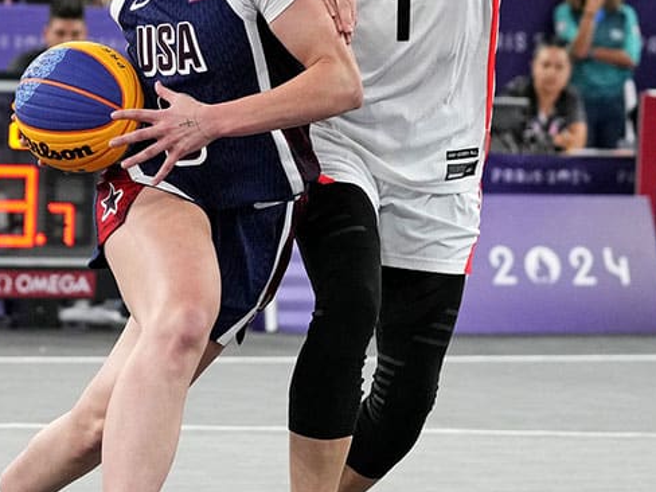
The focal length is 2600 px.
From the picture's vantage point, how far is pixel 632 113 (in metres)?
16.7

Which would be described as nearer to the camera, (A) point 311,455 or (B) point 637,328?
(A) point 311,455

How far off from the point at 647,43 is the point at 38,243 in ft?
19.7

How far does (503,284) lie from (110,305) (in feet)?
7.34

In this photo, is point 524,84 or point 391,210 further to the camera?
point 524,84

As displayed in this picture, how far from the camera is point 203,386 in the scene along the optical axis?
37.5 ft

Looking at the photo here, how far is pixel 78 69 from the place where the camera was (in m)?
5.63

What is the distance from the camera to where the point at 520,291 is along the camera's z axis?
14.6 m

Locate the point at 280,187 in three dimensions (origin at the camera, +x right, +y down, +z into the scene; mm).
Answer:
(-105, -128, 5700)

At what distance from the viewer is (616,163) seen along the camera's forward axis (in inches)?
591

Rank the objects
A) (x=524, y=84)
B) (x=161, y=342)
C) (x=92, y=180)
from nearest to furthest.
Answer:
(x=161, y=342), (x=92, y=180), (x=524, y=84)

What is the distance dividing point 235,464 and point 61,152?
3.45 m

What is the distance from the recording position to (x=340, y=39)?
565 centimetres

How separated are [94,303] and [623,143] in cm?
422

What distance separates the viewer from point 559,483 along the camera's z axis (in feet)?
28.2

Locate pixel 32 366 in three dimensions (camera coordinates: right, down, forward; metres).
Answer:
(-1.35, 0.55, 11.92)

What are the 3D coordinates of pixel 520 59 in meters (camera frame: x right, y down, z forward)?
(1.29, -1.25, 17.34)

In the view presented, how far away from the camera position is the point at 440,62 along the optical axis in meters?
6.16

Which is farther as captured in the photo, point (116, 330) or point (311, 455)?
point (116, 330)

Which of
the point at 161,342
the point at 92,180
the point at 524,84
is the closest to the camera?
the point at 161,342

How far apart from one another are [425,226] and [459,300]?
221 mm

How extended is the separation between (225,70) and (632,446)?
444cm

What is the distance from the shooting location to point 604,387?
39.2 feet
